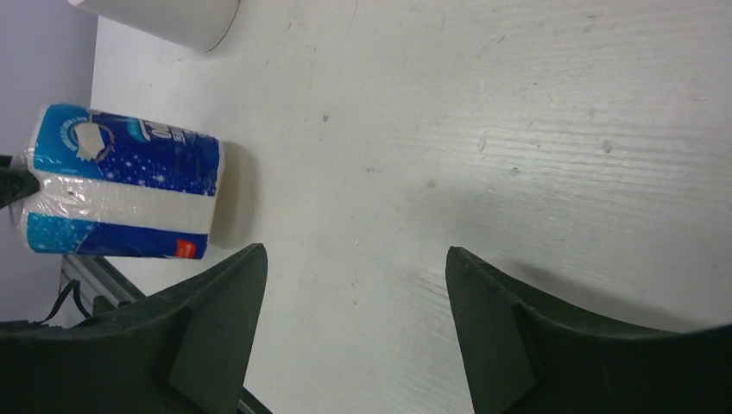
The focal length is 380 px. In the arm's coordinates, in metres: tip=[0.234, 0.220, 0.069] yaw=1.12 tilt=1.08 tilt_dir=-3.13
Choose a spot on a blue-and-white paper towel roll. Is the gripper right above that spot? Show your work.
Blue-and-white paper towel roll: at (128, 172)
Spot straight below the gripper: (435, 244)
Error right in the image: about -0.177 m
Error up in the image: about 0.045 m
Image right, in the arm's axes = (cos(yaw), sin(yaw)) = (cos(1.12), sin(1.12)) = (0.436, 0.900)
Image up, in the arm's axes = (-sin(yaw), cos(yaw)) = (-0.900, 0.436)
Move = error right * image right + error up * image up = -0.177 * (0.436, 0.900) + 0.045 * (-0.900, 0.436) = (-0.118, -0.140) m
New position = tip + move = (0.234, 0.220) + (-0.118, -0.140) = (0.116, 0.080) m
Distance to move = sqrt((-0.118)^2 + (-0.140)^2) = 0.183 m
Lined up (within 0.02 m)? 0.183 >= 0.02, so no
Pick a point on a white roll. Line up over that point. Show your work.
White roll: at (192, 21)
Spot straight below the gripper: (435, 244)
Error right in the image: about -0.211 m
Error up in the image: about 0.182 m
Image right, in the arm's axes = (cos(yaw), sin(yaw)) = (cos(1.12), sin(1.12)) = (0.436, 0.900)
Image up, in the arm's axes = (-sin(yaw), cos(yaw)) = (-0.900, 0.436)
Move = error right * image right + error up * image up = -0.211 * (0.436, 0.900) + 0.182 * (-0.900, 0.436) = (-0.256, -0.111) m
New position = tip + move = (0.234, 0.220) + (-0.256, -0.111) = (-0.022, 0.109) m
Distance to move = sqrt((-0.256)^2 + (-0.111)^2) = 0.279 m
Lined up before moving (within 0.02 m)? 0.279 >= 0.02, so no
